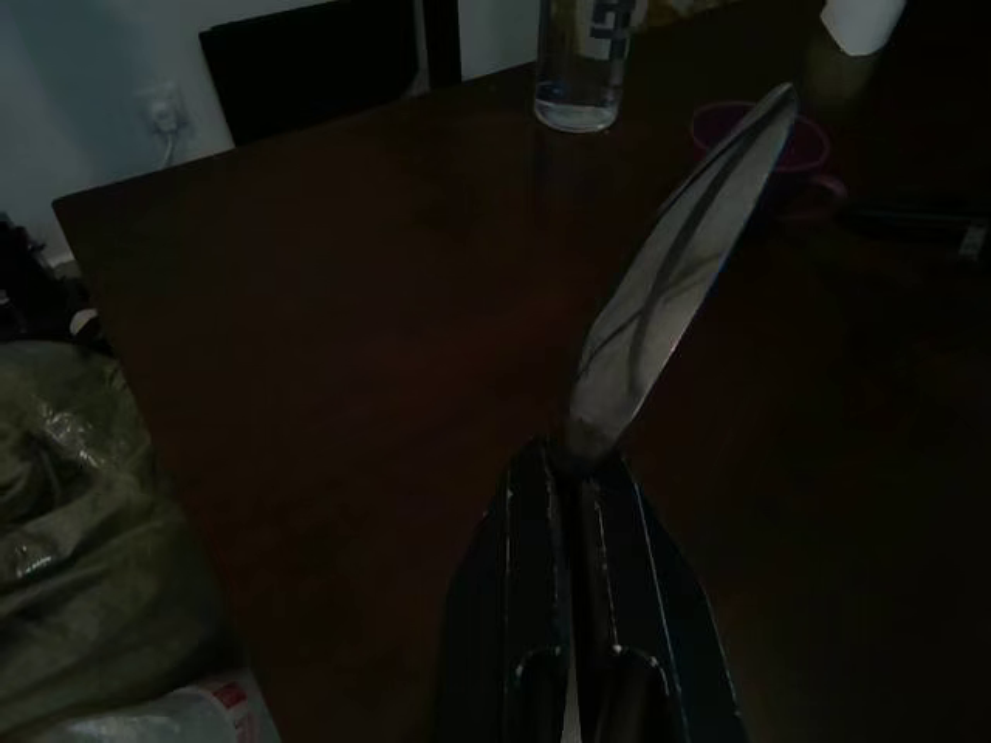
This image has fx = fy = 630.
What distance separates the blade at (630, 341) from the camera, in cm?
Looks like 7.9 centimeters.
